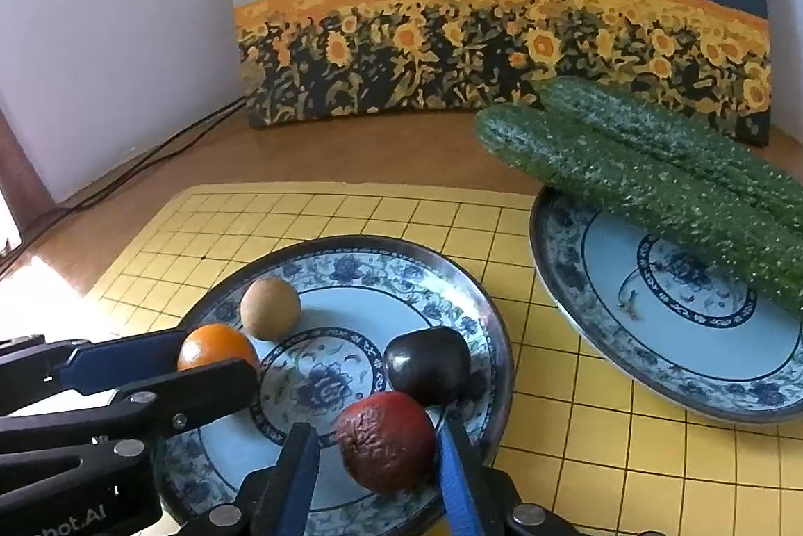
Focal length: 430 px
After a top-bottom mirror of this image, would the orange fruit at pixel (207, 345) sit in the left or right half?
Left
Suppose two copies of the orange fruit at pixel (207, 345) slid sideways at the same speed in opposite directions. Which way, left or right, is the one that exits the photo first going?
Left
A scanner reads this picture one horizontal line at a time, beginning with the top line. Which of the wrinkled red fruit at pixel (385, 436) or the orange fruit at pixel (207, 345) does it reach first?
The orange fruit
